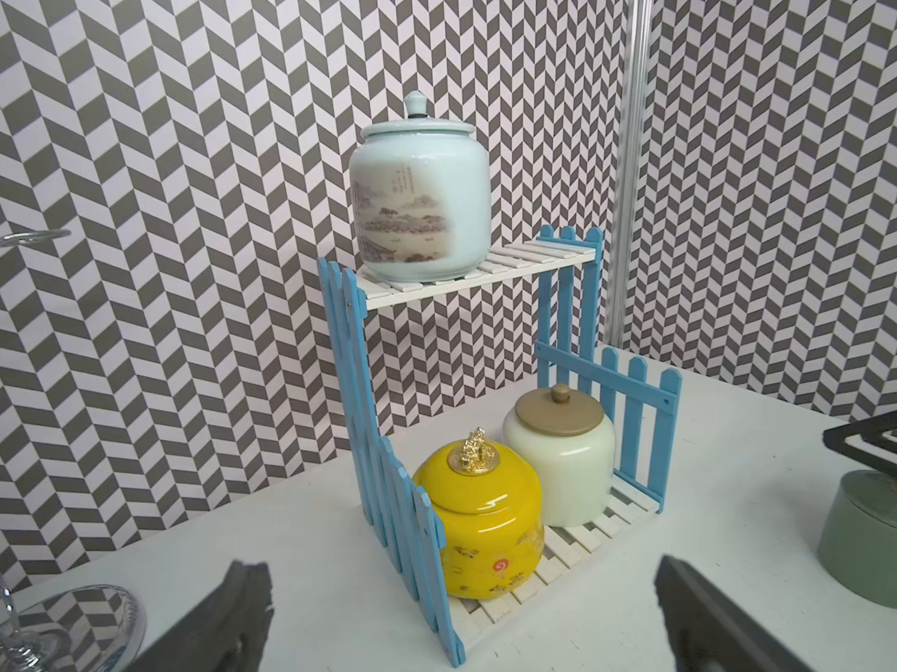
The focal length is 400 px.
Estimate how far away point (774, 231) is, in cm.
68.7
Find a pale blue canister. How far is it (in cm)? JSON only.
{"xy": [416, 199], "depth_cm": 31.3}
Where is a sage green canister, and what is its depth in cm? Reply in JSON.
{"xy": [893, 544], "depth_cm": 34.0}
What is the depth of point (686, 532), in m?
0.444
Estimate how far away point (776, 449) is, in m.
0.562
